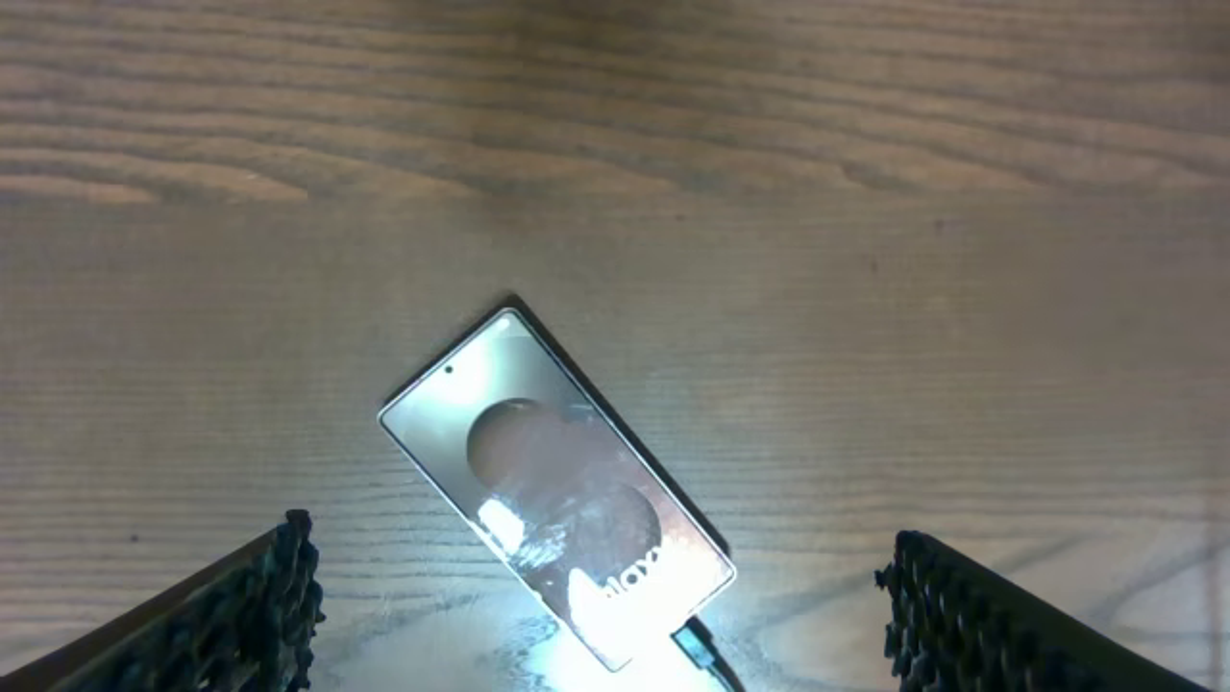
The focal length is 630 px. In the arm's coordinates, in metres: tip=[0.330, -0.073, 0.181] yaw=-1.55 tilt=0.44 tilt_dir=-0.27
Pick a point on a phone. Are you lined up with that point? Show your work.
Phone: at (510, 435)
Spot straight below the gripper: (563, 407)
Gap right in the image ≈ -0.023 m
Gap up in the image ≈ -0.013 m
Image right, in the arm's axes = (cos(yaw), sin(yaw)) = (cos(-1.55), sin(-1.55)) = (0.021, -1.000)
Image up, in the arm's axes = (-sin(yaw), cos(yaw)) = (1.000, 0.021)
Move = gap right * image right + gap up * image up = -0.023 * (0.021, -1.000) + (-0.013) * (1.000, 0.021) = (-0.013, 0.023) m
Target = tip + move = (0.330, -0.073) + (-0.013, 0.023) = (0.317, -0.050) m
Distance to move = sqrt((-0.013)^2 + 0.023^2) = 0.026 m
Lined up (within 0.02 m)? 0.026 >= 0.02, so no
